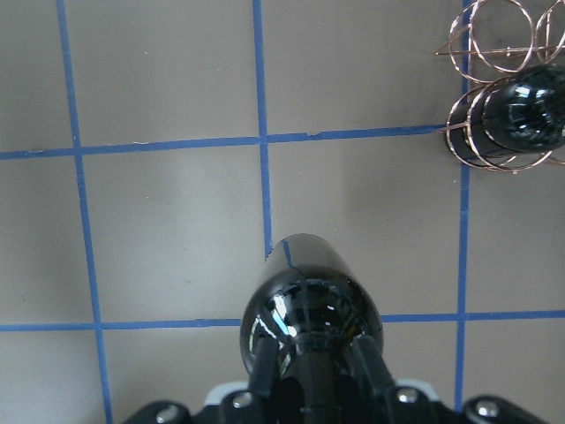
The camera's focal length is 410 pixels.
### The spot at 349,263 — depth, in inches?
20.6

### i need the depth for the spot at 146,267
Use inches.
21.3

### At what distance from the camera does the spot at 400,102 appear, in inches?
19.3

### Range to the spot at 487,393, in inches?
21.2

